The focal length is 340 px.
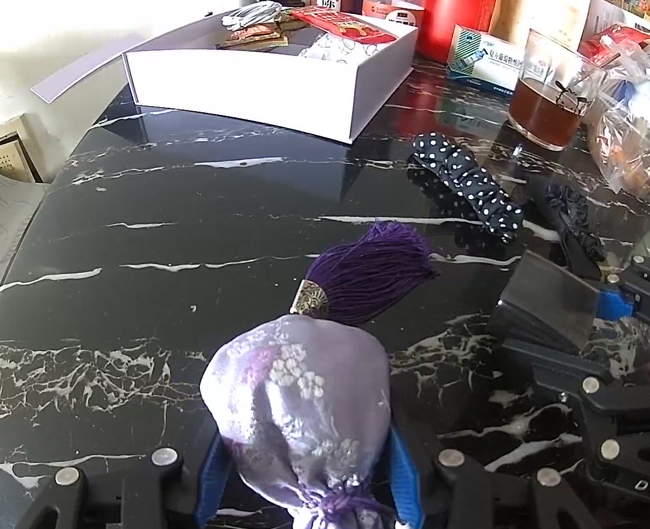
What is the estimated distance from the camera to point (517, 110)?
0.287 metres

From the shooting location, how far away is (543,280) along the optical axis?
131 millimetres

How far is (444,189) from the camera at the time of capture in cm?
21.7

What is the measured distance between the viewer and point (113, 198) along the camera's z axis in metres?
0.194

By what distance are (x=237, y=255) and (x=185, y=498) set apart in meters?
0.125

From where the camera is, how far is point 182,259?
16.6 centimetres

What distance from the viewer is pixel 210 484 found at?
0.071 metres

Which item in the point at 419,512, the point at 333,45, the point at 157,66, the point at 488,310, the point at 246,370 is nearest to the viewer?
the point at 419,512

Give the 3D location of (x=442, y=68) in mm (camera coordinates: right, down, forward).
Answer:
(164, -277, 400)

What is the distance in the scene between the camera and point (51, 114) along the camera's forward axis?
0.570m

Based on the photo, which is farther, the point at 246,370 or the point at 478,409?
the point at 478,409

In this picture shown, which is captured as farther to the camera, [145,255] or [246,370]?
[145,255]

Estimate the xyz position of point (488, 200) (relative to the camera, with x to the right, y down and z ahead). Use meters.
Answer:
(0.096, -0.039, 0.183)

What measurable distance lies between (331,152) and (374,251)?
0.361 feet

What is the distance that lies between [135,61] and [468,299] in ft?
1.103

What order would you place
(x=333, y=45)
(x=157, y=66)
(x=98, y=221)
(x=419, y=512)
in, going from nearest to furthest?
(x=419, y=512), (x=98, y=221), (x=157, y=66), (x=333, y=45)

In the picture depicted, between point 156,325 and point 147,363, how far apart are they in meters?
0.019

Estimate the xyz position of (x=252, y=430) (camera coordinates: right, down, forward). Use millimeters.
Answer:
(-19, 44, 81)

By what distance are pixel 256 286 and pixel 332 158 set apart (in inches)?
4.49

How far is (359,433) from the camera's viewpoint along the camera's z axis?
85 mm

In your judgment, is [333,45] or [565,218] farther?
[333,45]

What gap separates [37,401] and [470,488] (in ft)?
0.587

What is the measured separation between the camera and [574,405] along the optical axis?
0.324 feet
